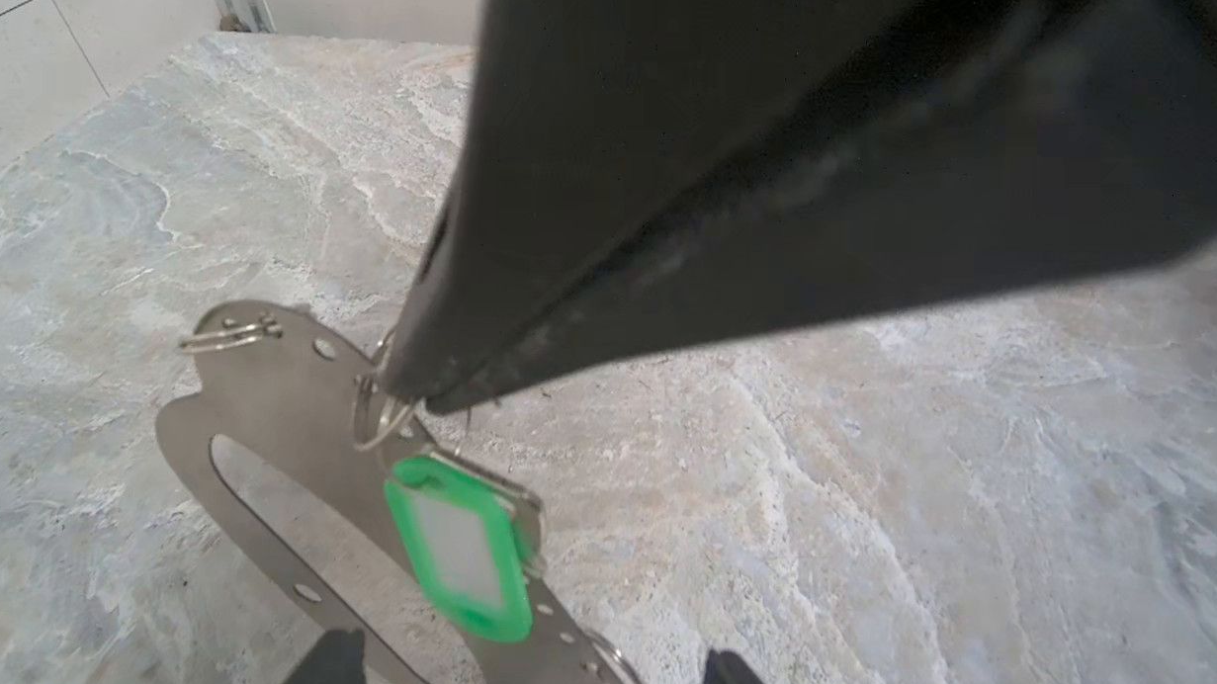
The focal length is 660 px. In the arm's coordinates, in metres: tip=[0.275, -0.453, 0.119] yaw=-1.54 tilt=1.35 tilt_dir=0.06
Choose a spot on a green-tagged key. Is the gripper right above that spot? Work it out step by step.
Green-tagged key: at (454, 518)
Where the gripper would land: below the image
Gap right in the image ≈ -0.010 m
Gap up in the image ≈ 0.019 m
Image right, in the arm's axes = (cos(yaw), sin(yaw)) = (cos(-1.54), sin(-1.54)) = (0.031, -1.000)
Image up, in the arm's axes = (-sin(yaw), cos(yaw)) = (1.000, 0.031)
Move = gap right × image right + gap up × image up = -0.010 × (0.031, -1.000) + 0.019 × (1.000, 0.031) = (0.019, 0.011) m
Target = tip + move = (0.275, -0.453) + (0.019, 0.011) = (0.294, -0.442) m
Length of the move = √(0.019² + 0.011²) = 0.022 m
Lined up (within 0.02 m)? 0.022 ≥ 0.02, so no
